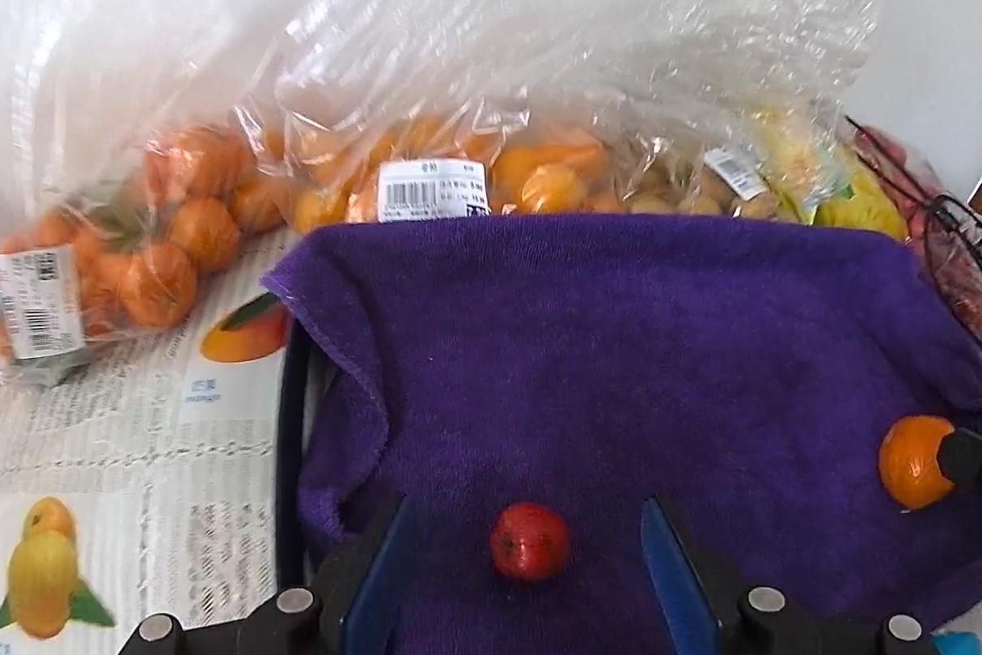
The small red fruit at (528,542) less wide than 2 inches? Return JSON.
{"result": true}

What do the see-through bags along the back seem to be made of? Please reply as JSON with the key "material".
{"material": "clear plastic"}

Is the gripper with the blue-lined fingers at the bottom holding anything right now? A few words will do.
No, nothing yet

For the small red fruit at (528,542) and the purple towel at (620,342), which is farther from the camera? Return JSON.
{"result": "purple towel"}

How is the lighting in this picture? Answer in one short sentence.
The scene is fairly well lit, with bright reflections on the shiny bags at the back.

